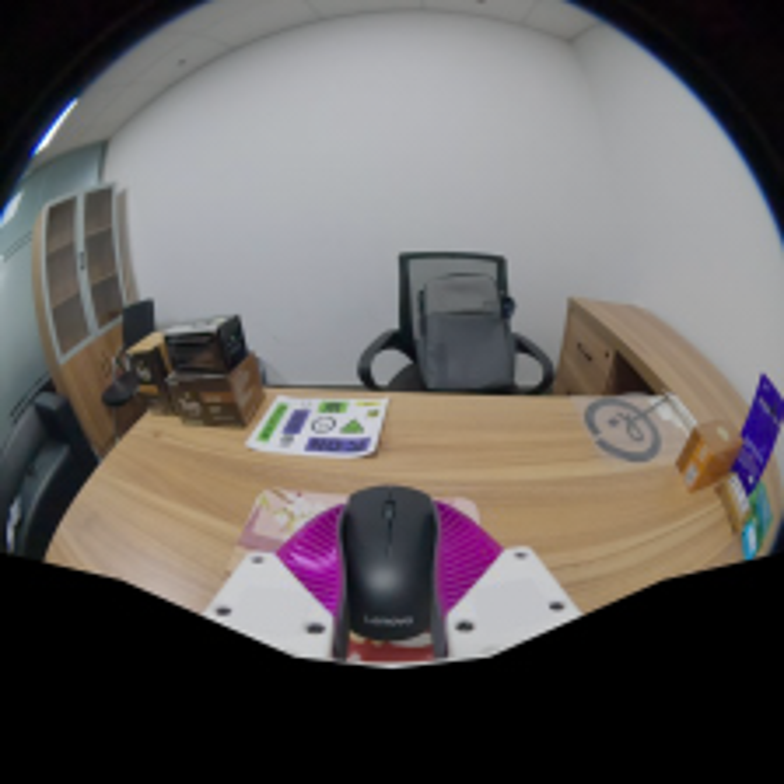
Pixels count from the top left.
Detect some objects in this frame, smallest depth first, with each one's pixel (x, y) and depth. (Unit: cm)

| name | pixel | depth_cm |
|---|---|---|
| pink floral mouse pad | [278, 512] | 31.9 |
| black box | [215, 344] | 38.7 |
| brown cardboard box | [148, 355] | 41.4 |
| brown cardboard box | [215, 400] | 43.1 |
| white paper sheet | [327, 428] | 45.4 |
| wooden cabinet | [593, 362] | 91.2 |
| gray backpack | [463, 341] | 98.9 |
| black office chair | [414, 267] | 110.8 |

